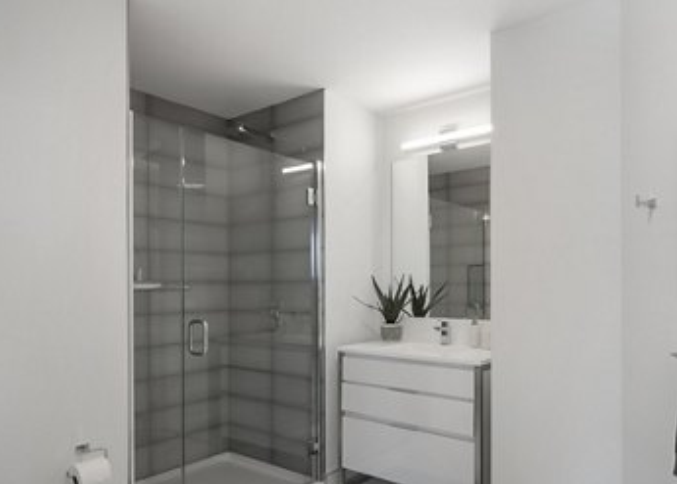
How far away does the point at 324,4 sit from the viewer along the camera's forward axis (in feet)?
7.17

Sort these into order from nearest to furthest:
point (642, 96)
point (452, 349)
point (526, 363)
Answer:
point (642, 96)
point (526, 363)
point (452, 349)

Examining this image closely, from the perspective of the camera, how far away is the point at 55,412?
73.7 inches

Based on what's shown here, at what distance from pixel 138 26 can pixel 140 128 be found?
0.45m

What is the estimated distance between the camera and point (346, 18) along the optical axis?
7.45ft

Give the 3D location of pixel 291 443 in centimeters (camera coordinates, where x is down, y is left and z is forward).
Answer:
(129, 27, 288)

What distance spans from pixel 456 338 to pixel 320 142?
1.49 meters

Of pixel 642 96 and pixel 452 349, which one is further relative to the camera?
pixel 452 349

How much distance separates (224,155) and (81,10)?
1003mm

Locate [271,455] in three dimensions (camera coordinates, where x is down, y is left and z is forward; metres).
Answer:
(1.38, 0.40, 2.92)

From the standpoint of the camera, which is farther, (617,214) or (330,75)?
(330,75)

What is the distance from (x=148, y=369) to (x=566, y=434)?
2.14 m

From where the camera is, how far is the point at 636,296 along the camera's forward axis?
1592 mm

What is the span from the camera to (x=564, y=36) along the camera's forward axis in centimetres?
199

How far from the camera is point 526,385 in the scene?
6.32ft

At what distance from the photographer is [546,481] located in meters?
1.82

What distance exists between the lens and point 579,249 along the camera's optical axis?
1.82m

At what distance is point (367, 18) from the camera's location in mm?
2254

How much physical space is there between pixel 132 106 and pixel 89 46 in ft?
3.79

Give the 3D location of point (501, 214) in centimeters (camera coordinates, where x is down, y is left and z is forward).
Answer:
(-12, -78, 209)

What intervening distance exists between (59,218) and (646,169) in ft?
7.21

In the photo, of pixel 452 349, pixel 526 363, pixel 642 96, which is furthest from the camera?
pixel 452 349

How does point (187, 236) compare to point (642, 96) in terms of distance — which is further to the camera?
point (187, 236)
